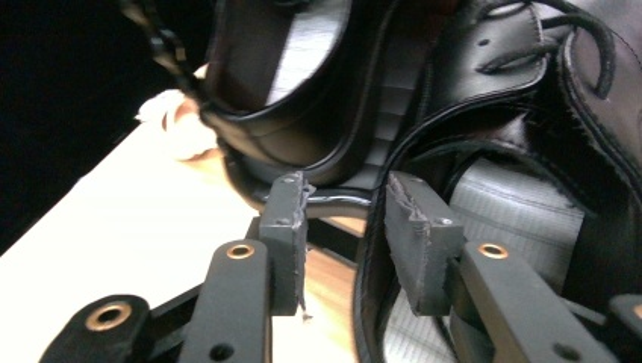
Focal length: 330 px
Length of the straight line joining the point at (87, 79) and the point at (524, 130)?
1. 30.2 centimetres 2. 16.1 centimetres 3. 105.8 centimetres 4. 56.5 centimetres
3.
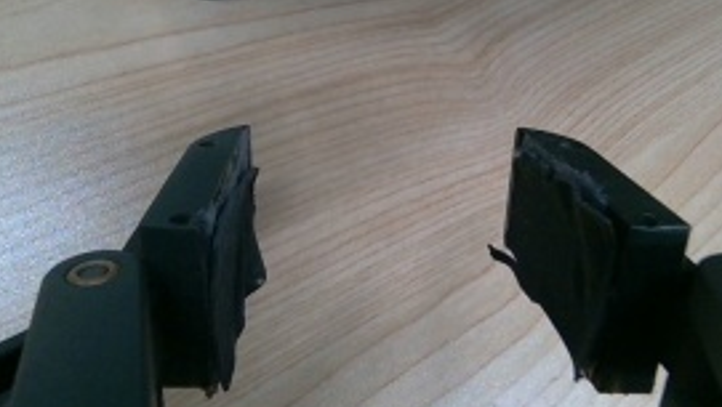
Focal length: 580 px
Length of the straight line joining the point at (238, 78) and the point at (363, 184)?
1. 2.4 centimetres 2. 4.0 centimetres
2.
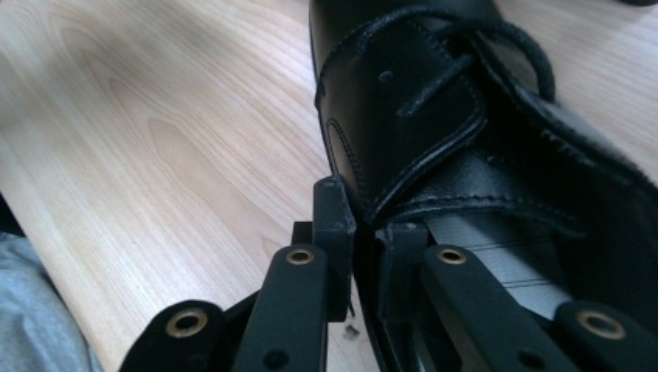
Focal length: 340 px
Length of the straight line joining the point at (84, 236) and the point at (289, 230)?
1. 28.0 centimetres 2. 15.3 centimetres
2.
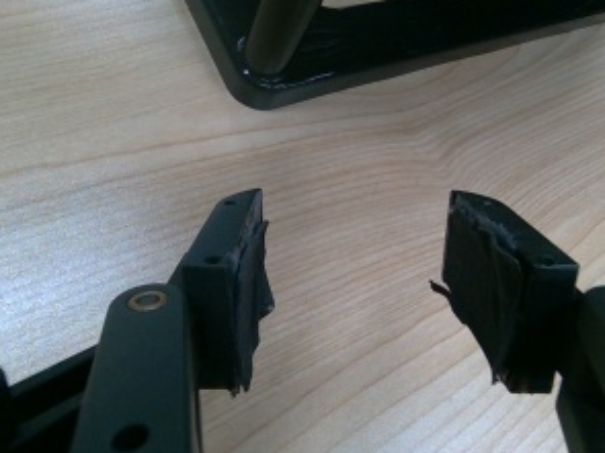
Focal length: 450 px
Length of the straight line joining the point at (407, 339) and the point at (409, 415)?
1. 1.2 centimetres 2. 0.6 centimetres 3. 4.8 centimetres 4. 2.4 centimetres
4.
